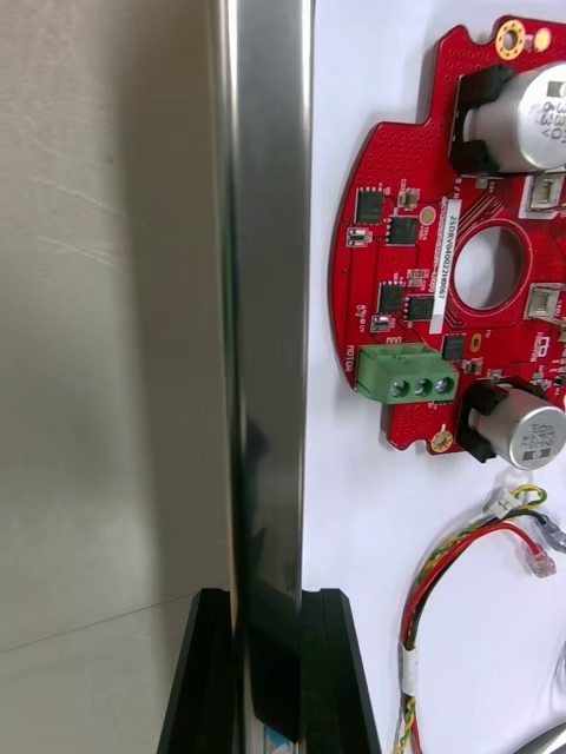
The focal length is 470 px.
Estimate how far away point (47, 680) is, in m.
0.12
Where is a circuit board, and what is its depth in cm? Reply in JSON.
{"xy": [394, 257], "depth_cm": 11.3}
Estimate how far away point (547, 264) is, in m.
0.13
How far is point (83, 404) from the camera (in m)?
0.10
